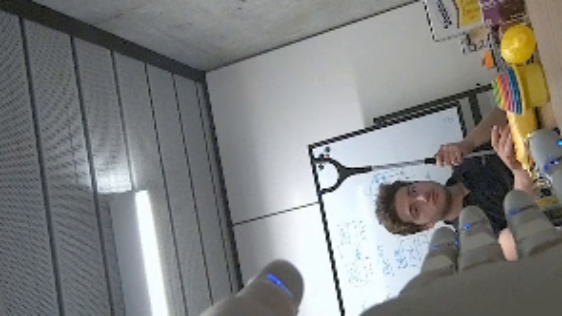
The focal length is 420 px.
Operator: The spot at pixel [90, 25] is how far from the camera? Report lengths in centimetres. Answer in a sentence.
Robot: Seen from the camera, the spot at pixel [90, 25] lies at a depth of 211.5 centimetres.
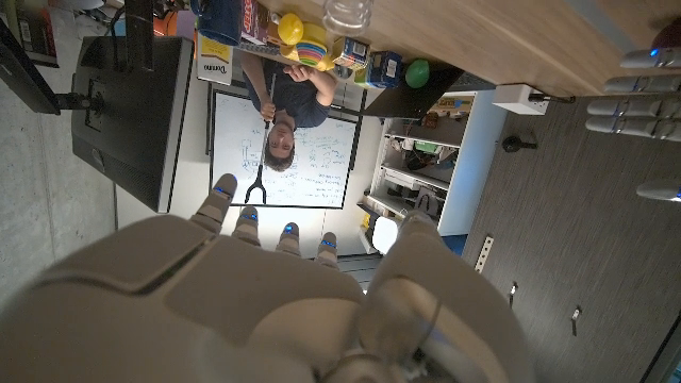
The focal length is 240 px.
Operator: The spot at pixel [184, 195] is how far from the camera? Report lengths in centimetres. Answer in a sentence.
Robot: Seen from the camera, the spot at pixel [184, 195] lies at a depth of 193.9 centimetres.
